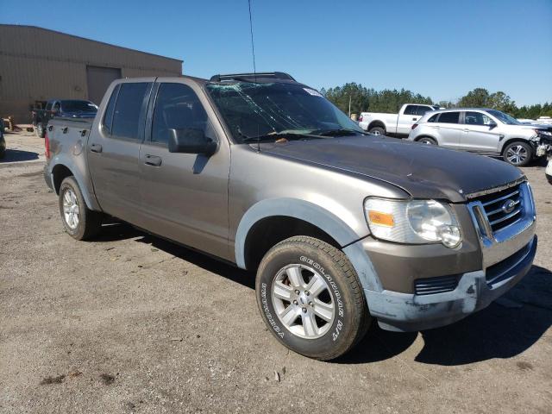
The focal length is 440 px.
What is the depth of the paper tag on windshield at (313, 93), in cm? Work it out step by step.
Opposite edges: (303, 89), (322, 95)
Real size ≈ 19.4 cm
Size in the image = √((322 - 303)² + (95 - 89)²) = 20 px
Distance from the camera = focal length · real size / size in the image = 440 · 19.4 / 20 = 426.8 cm
